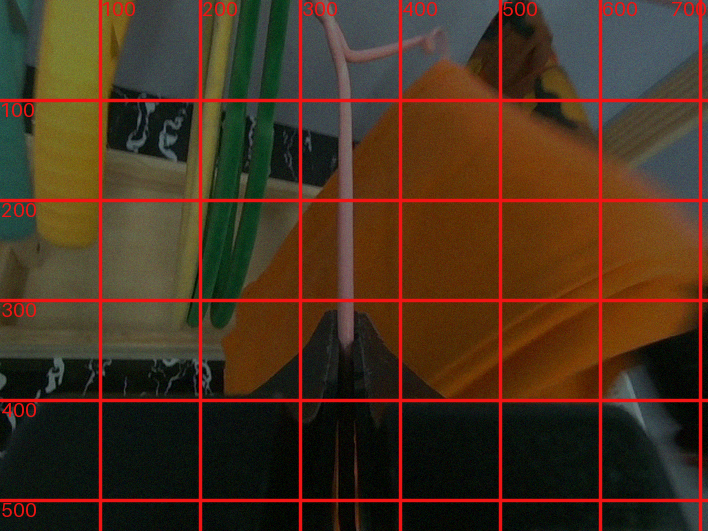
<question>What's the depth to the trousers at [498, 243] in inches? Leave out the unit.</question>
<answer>6.6</answer>
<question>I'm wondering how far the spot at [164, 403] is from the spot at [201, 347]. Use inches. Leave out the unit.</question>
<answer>17.9</answer>
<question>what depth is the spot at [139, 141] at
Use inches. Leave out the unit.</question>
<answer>23.0</answer>
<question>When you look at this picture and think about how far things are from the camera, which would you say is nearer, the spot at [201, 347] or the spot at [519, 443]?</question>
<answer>spot at [519, 443]</answer>
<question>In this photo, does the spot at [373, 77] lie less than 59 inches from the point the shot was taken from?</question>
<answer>yes</answer>
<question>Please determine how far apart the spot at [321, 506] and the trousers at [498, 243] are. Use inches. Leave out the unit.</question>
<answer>5.0</answer>
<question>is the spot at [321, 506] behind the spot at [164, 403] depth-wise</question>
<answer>yes</answer>
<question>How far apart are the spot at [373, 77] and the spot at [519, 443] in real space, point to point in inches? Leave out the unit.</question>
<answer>27.3</answer>
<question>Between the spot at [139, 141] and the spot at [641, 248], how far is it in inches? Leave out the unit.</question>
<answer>24.3</answer>
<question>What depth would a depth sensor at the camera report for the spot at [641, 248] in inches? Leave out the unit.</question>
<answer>5.1</answer>
